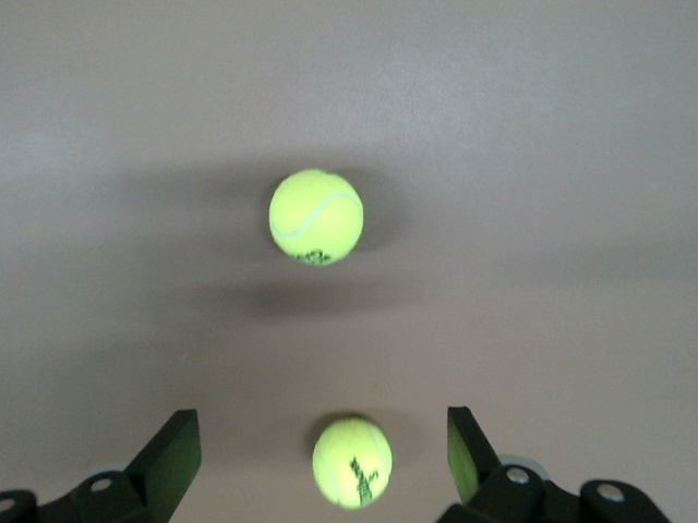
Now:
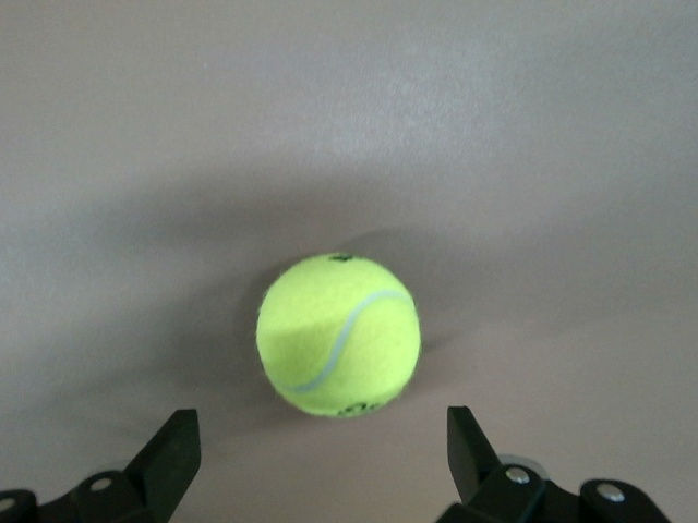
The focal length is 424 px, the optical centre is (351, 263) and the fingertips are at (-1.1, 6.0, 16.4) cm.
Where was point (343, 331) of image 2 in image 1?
[318, 207]
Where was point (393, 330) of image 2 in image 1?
[346, 214]
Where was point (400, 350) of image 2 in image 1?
[348, 227]
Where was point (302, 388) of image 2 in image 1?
[288, 234]
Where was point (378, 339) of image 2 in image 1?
[336, 216]
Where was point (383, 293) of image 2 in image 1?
[345, 194]
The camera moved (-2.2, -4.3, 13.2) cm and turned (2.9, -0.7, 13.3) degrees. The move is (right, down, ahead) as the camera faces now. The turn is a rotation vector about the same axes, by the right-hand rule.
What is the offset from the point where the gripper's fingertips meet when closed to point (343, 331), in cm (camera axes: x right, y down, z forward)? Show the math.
Same point in image 1: (318, 207)
Lens distortion: small
Without the rotation = (318, 207) rotated by (-2.9, 0.7, -13.3) degrees = (314, 237)
Shift in y = 237 - 331 = -94 px
Pixels from centre = 237 - 263 = -26 px
Depth = (focal length * move down - pixels from centre * move ahead) / shift = (424 * (-4.3) - (-26) * 13.2) / (-94) = (-1823.2 - (-343.2)) / (-94) = -1480 / (-94) = 15.7 cm
Right of the camera = (x - centre x) * depth / focal length = (343 - 351) * 15.7 / 424 = -0.3 cm
Down from the camera = (y - centre y) * depth / focal length = (331 - 263) * 15.7 / 424 = 2.5 cm
From the fingertips = (right, down, depth) - fingertips = (-0.3, 2.5, 15.7) - (-1.1, 6.0, 16.4) = (0.8, -3.5, -0.7) cm
Would closing now pinch that exact spot? no
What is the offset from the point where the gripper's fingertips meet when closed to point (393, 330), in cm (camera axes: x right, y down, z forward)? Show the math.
Same point in image 1: (346, 214)
Lens distortion: small
Without the rotation = (346, 214) rotated by (-2.9, 0.7, -13.3) degrees = (343, 237)
Shift in y = 237 - 330 = -93 px
Pixels from centre = 237 - 263 = -26 px
Depth = (focal length * move down - pixels from centre * move ahead) / shift = (424 * (-4.3) - (-26) * 13.2) / (-93) = (-1823.2 - (-343.2)) / (-93) = -1480 / (-93) = 15.9 cm
Right of the camera = (x - centre x) * depth / focal length = (393 - 351) * 15.9 / 424 = 1.6 cm
Down from the camera = (y - centre y) * depth / focal length = (330 - 263) * 15.9 / 424 = 2.5 cm
From the fingertips = (right, down, depth) - fingertips = (1.6, 2.5, 15.9) - (-1.1, 6.0, 16.4) = (2.7, -3.5, -0.5) cm
Would closing now pinch that exact spot? no
